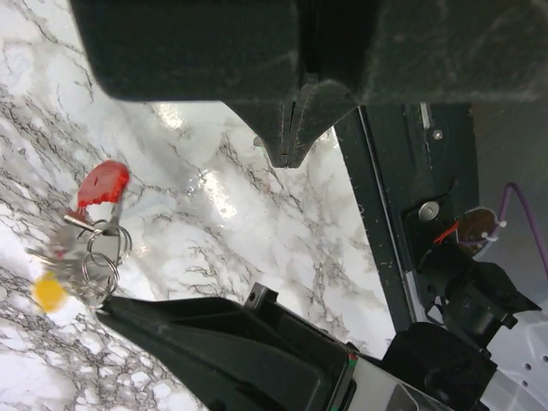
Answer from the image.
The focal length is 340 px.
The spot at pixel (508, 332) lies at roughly 13.2 inches from the camera.
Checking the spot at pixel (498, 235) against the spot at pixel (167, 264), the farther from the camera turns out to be the spot at pixel (498, 235).
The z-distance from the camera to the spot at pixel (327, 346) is 6.4 inches.
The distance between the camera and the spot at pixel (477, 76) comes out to 1.3 inches.
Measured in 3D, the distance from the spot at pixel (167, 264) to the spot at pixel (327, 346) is 10.5 inches.
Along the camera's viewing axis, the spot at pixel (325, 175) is 15.0 inches out.
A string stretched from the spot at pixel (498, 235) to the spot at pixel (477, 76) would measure 22.4 inches.
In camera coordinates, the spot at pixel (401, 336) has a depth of 10.1 inches.
